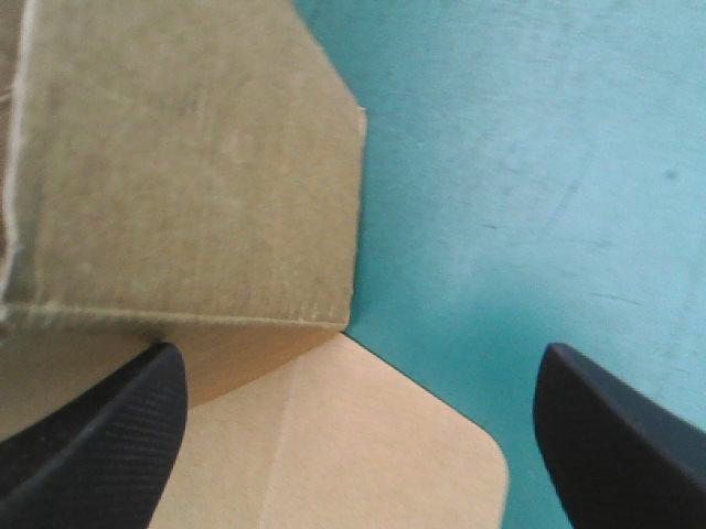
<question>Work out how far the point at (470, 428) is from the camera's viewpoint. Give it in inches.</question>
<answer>9.2</answer>
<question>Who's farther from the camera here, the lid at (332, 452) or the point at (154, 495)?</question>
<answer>lid at (332, 452)</answer>
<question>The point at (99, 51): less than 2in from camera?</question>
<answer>no</answer>
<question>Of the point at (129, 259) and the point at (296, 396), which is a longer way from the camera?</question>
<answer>point at (296, 396)</answer>
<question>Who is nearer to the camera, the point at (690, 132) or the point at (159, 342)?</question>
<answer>point at (159, 342)</answer>
